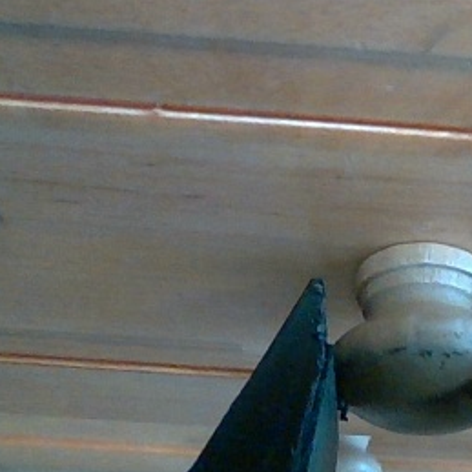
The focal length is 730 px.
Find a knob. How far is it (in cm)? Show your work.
Pixel: (427, 341)
Edge pixels: (414, 243), (436, 435)
Apparent size = √((436 - 414)² + (435 - 243)²) = 193 px
True size ≈ 2.4 cm
Distance = focal length × true size / apparent size = 730 × 2.4 / 193 = 9.1 cm
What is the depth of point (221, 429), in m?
0.071
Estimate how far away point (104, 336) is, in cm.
12.2
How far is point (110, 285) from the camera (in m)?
0.107
